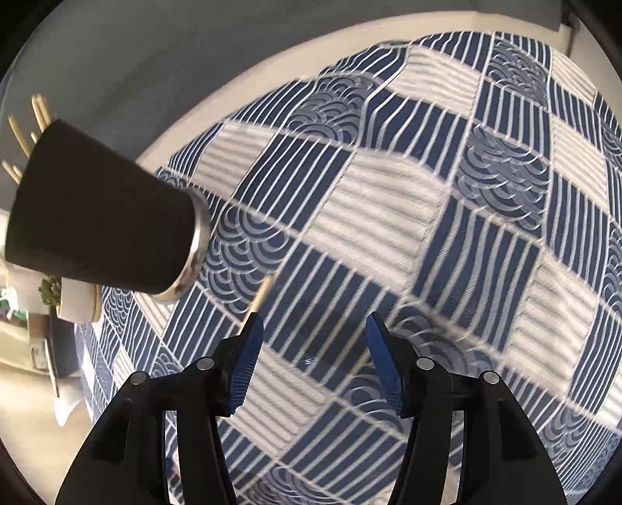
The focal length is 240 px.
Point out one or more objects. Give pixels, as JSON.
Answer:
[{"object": "black cup", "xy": [101, 222]}]

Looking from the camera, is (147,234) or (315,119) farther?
(315,119)

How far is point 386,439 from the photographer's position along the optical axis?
4.30 inches

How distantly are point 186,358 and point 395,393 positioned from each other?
0.17 metres

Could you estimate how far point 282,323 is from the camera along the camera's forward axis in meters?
0.15

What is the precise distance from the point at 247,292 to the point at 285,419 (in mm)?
93

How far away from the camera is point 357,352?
12.9 centimetres

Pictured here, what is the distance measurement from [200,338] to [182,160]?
7.79 inches

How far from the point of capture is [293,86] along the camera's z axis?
0.20 m

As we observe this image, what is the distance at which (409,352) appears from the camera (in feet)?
0.27

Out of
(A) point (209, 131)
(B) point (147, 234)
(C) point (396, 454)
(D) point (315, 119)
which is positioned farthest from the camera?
(A) point (209, 131)

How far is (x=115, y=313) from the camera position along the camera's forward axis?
9.26 inches

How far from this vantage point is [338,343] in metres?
0.13

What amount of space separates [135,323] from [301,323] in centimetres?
20.6

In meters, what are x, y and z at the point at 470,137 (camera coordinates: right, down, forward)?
(0.114, -0.086, 0.124)

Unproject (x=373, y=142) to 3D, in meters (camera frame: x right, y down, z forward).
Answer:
(0.044, -0.082, 0.150)

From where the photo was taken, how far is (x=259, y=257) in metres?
0.17

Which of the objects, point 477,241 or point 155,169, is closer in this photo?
point 477,241
